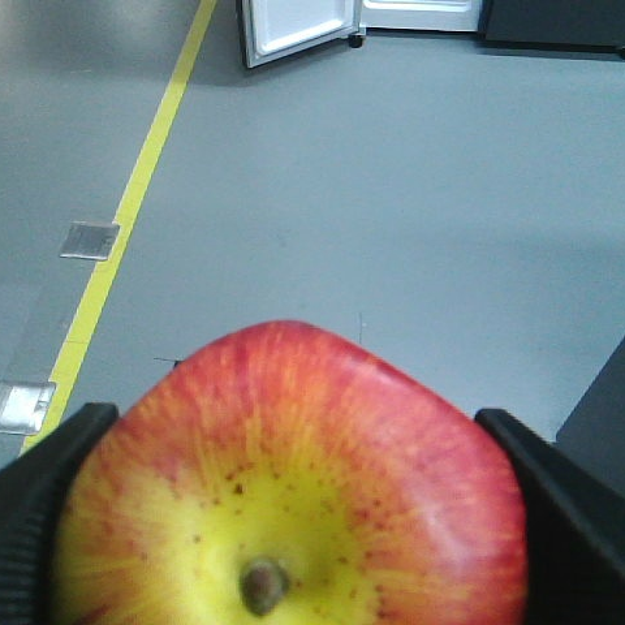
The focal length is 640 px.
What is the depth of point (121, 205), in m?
1.663
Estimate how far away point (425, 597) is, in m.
0.084
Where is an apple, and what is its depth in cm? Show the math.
Position in the image: (289, 482)
Opposite edges: (78, 473), (512, 473)
Size in the image = 512 − 78 = 434 px
Actual size ≈ 6.5 cm
Distance = focal length × actual size / size in the image = 640 × 6.5 / 434 = 9.6 cm
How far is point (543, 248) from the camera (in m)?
1.529
